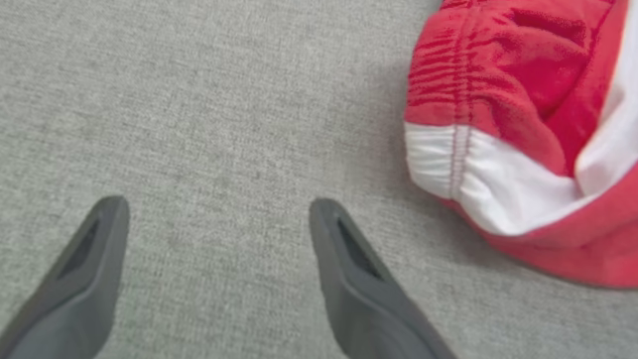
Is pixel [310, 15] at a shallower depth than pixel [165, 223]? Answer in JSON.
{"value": false}
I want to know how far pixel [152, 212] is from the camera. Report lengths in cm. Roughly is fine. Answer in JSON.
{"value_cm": 13}
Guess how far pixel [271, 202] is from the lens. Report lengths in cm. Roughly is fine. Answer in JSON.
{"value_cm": 14}
